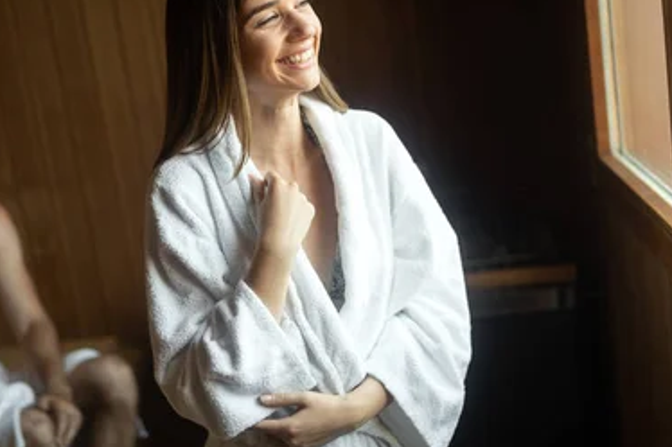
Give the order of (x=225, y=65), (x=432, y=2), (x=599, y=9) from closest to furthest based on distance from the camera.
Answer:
(x=225, y=65) < (x=599, y=9) < (x=432, y=2)

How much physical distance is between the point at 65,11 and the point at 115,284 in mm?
652

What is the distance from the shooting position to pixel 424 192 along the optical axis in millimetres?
1251

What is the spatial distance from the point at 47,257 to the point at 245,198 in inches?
57.5

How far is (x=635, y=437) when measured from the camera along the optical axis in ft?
6.44

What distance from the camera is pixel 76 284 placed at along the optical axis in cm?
250

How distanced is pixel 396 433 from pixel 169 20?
54 cm

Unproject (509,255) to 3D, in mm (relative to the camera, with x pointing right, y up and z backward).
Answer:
(341, -64, -2092)

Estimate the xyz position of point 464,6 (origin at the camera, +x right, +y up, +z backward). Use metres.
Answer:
(0.28, 0.47, -2.30)

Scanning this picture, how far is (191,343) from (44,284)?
1.47 meters

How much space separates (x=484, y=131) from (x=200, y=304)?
4.40 ft

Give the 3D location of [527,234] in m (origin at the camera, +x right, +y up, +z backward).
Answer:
(0.40, -0.02, -2.22)

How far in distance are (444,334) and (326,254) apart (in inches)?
6.6

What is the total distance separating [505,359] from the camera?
2.04 m

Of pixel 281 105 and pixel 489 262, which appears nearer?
pixel 281 105

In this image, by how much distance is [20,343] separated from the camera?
207 centimetres

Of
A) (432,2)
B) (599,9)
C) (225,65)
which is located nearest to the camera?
(225,65)

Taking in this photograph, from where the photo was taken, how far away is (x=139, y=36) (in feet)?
7.76

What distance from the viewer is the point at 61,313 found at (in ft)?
8.23

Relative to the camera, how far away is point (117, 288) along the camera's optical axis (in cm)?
250

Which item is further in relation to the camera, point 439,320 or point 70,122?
point 70,122

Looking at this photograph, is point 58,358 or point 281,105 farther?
point 58,358

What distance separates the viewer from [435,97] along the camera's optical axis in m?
2.35
